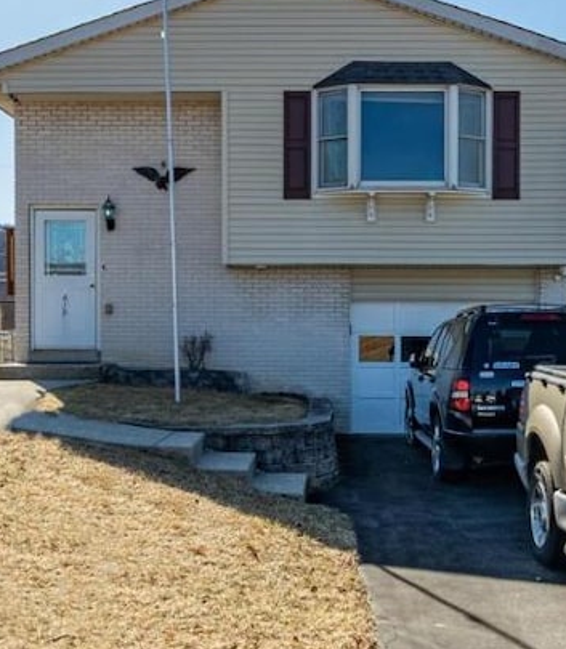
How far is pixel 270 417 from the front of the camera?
10.2 metres

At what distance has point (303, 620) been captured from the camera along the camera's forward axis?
16.9 feet

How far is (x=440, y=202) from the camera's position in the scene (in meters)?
12.8

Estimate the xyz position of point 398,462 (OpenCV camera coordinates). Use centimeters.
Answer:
(151, 180, 1103)

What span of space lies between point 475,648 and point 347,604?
36.4 inches

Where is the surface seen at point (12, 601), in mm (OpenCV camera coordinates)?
(-1619, 1652, 5041)

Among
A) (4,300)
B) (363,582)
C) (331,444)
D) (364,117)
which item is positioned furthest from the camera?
(4,300)

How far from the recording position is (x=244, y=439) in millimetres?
9449

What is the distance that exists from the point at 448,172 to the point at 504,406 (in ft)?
16.6

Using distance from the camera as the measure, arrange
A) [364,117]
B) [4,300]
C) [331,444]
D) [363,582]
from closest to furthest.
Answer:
[363,582] < [331,444] < [364,117] < [4,300]

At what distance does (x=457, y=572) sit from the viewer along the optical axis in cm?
634

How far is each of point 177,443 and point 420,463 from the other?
12.0ft

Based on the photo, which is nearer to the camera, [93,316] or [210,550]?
[210,550]

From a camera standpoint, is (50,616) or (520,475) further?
(520,475)

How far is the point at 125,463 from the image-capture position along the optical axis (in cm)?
796

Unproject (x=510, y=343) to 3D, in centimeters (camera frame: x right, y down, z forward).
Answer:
(233, 19, 858)

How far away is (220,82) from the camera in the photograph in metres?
12.6

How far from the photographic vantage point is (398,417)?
44.3ft

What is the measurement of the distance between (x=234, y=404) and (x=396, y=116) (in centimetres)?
498

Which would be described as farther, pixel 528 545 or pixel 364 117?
pixel 364 117

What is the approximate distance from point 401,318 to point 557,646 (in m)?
8.80

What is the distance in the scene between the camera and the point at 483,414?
331 inches

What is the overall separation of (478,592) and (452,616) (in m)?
0.54
